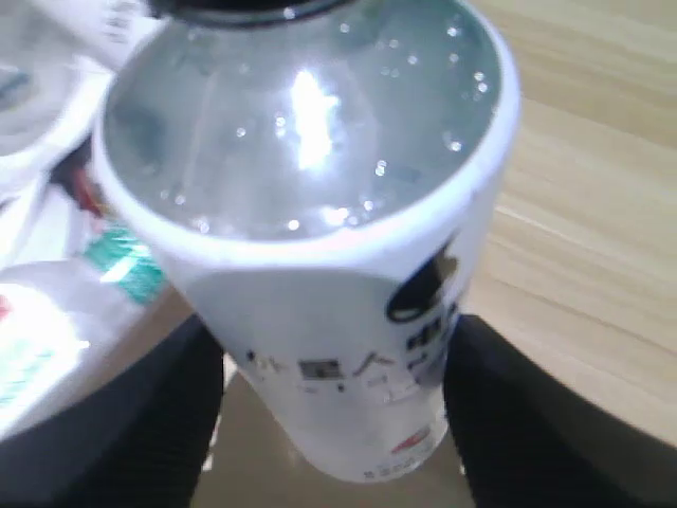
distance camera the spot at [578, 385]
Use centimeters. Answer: 24.4 cm
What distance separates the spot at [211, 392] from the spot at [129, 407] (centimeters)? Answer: 3.3 cm
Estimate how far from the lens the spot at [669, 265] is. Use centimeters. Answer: 26.8 cm
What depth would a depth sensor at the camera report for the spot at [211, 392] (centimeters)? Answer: 10.9 cm
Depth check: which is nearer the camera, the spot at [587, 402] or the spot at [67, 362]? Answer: The spot at [587, 402]
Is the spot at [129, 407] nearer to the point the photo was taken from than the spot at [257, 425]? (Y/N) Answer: Y
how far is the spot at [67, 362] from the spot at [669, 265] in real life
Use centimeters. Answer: 27.9 cm
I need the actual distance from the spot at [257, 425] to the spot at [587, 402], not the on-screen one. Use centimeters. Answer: 18.8 cm
